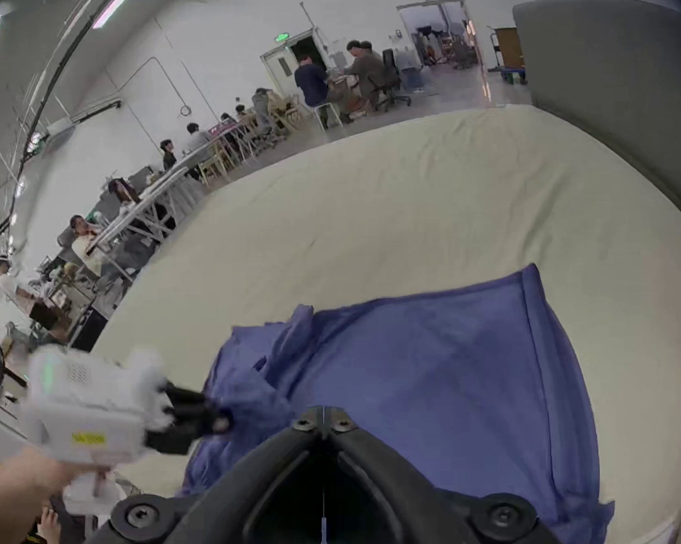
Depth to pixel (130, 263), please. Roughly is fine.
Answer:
Estimated at 206 cm.
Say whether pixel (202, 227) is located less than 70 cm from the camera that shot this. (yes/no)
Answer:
no
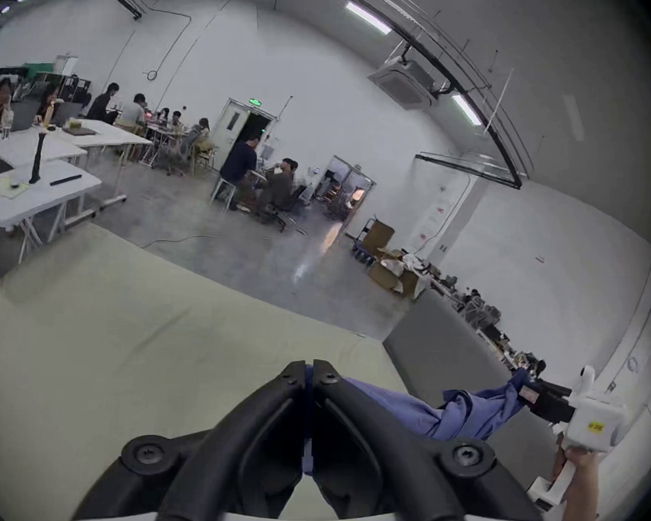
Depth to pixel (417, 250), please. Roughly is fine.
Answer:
Estimated at 760 cm.
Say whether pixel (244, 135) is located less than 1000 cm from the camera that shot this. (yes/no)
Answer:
yes
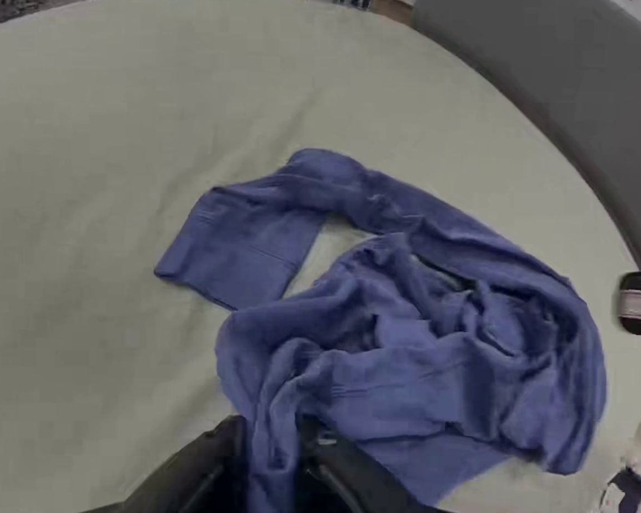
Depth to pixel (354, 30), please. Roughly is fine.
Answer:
Estimated at 76 cm.
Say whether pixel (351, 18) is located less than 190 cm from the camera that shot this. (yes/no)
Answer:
yes
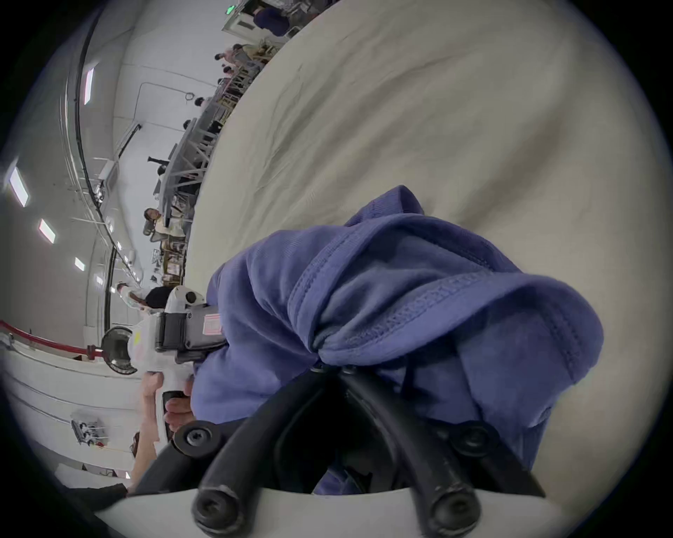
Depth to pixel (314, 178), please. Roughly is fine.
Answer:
Estimated at 14 cm.
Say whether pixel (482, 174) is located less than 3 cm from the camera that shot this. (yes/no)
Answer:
no
